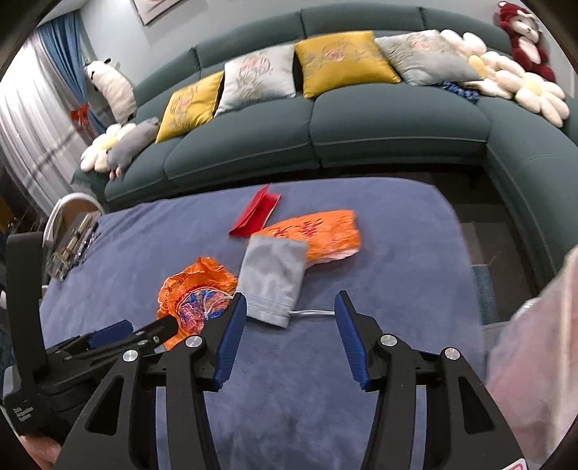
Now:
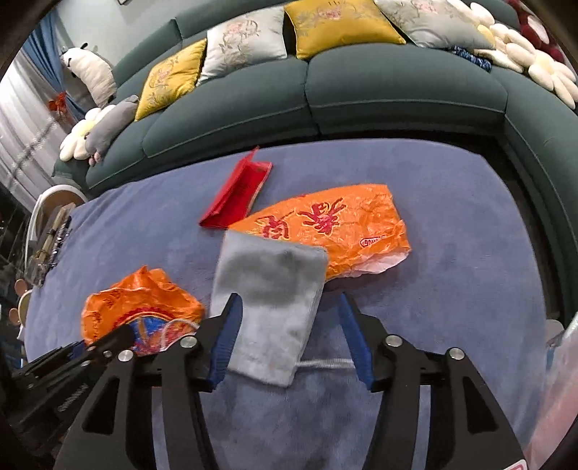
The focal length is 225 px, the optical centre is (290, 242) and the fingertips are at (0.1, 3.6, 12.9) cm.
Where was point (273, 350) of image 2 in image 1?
[276, 304]
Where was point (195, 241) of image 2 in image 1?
[224, 244]
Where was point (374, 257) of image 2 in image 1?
[337, 251]
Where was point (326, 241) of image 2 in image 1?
[309, 241]
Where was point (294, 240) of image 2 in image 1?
[291, 240]
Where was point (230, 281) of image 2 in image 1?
[253, 263]
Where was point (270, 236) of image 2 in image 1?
[278, 239]
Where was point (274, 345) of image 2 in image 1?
[276, 301]
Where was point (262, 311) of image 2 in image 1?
[270, 280]
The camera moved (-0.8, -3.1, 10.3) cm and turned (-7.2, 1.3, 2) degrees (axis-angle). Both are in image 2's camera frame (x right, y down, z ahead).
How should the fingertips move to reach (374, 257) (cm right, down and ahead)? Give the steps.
Same point in image 1: (337, 251)
Lens distortion: too large to triangulate
Depth by eye ≈ 13.2 cm
Right of the camera ≈ 5.2 cm
Down from the camera ≈ 0.9 cm
Offset = (right, down, depth) - fingertips = (5.2, 0.9, 13.2) - (0.1, 3.6, 12.9) = (5.1, -2.7, 0.3) cm
Between the fingers? no
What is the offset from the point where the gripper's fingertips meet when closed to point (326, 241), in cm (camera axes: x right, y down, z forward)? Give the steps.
Same point in image 1: (309, 241)
Lens distortion: small
Without the rotation = (309, 241) rotated by (7.2, -1.3, -2) degrees = (303, 212)
Shift in y = 212 - 241 = -29 px
Pixels from centre = 212 - 242 = -30 px
Depth = (focal length × move down - pixels from centre × move ahead) / shift = (225 × (-3.1) - (-30) × 10.3) / (-29) = (-697.5 - (-309)) / (-29) = -388.5 / (-29) = 13.4 cm
Right of the camera = (x - centre x) × depth / focal length = (326 - 290) × 13.4 / 225 = 2.1 cm
Down from the camera = (y - centre y) × depth / focal length = (241 - 242) × 13.4 / 225 = -0.1 cm
Offset = (right, down, depth) - fingertips = (2.1, -0.1, 13.4) - (0.1, 3.6, 12.9) = (2.0, -3.7, 0.5) cm
Between the fingers? no
